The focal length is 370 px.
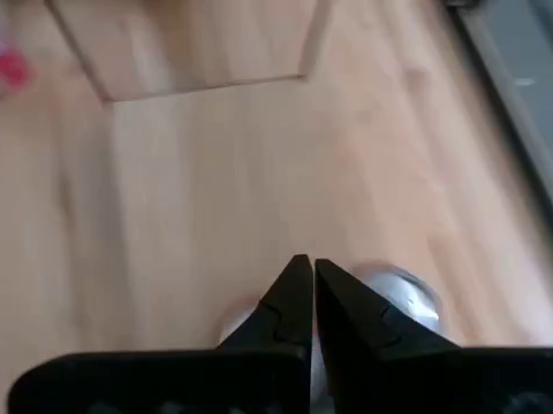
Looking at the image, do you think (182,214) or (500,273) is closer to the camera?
(182,214)

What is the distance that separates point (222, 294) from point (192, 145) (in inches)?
5.67

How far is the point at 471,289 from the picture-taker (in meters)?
0.392

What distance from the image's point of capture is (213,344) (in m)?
0.311

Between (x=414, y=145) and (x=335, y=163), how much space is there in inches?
3.95

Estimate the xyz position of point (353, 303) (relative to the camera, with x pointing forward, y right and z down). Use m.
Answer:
(0.075, 0.015, 0.019)

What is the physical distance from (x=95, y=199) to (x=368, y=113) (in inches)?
12.49

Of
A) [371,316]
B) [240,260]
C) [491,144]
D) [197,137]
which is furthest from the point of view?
[491,144]

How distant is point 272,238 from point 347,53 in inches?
10.68

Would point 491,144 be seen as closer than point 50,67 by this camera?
No

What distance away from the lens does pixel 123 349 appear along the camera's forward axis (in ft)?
1.126

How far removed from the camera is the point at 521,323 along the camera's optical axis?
386 millimetres

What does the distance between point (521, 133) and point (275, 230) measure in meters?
0.331

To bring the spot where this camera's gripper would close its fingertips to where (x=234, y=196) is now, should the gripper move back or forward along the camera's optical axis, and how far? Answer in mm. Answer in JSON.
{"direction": "forward", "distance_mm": 242}

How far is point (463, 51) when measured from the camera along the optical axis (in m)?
0.488

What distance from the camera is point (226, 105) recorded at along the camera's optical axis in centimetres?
37.7

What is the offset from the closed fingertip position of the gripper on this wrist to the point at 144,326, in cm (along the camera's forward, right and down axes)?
(20.1, -12.2, 8.0)

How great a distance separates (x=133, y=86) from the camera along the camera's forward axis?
423 mm

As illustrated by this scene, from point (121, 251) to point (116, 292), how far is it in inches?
1.57

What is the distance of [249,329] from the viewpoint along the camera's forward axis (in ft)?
0.213

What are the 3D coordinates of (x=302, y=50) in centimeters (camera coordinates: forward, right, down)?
(46.2, 3.2, -19.5)

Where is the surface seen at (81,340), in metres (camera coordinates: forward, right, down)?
(0.342, -0.178, 0.122)

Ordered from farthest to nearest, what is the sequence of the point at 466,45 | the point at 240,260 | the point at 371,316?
the point at 466,45, the point at 240,260, the point at 371,316

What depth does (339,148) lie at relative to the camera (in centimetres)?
42.6

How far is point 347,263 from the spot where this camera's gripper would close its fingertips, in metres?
0.241

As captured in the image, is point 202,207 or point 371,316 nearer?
point 371,316

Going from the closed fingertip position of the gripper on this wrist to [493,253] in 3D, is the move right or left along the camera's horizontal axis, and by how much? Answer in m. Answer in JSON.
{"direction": "right", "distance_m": 0.227}
